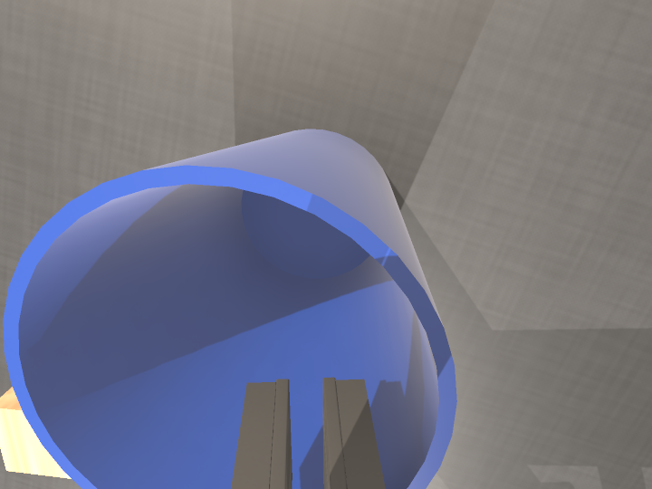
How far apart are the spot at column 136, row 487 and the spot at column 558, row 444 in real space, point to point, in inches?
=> approximately 7 inches
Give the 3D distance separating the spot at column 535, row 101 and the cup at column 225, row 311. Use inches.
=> approximately 5 inches
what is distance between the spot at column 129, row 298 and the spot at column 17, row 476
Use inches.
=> approximately 8 inches
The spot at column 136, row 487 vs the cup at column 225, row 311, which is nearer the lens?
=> the spot at column 136, row 487
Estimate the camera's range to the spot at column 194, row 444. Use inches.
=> approximately 5 inches
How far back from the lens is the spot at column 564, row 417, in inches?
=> approximately 9 inches
